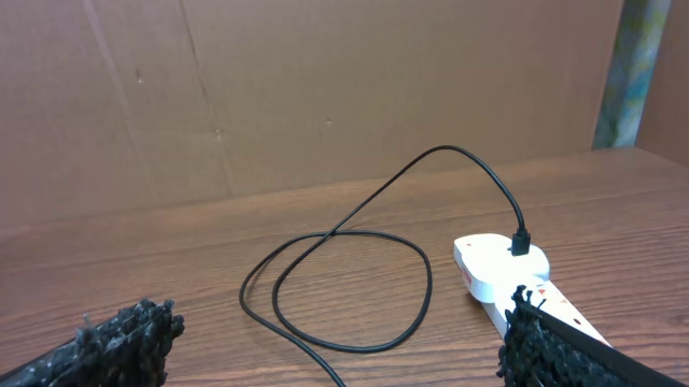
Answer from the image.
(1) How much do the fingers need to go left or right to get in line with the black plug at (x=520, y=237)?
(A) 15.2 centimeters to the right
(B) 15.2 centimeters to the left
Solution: (A)
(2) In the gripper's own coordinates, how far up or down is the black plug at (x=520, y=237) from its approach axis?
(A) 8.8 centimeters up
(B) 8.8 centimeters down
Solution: (B)
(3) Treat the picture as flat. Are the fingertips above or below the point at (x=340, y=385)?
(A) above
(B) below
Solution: (A)
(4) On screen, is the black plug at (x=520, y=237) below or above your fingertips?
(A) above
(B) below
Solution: (A)
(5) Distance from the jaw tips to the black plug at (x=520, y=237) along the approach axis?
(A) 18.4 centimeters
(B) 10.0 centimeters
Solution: (A)
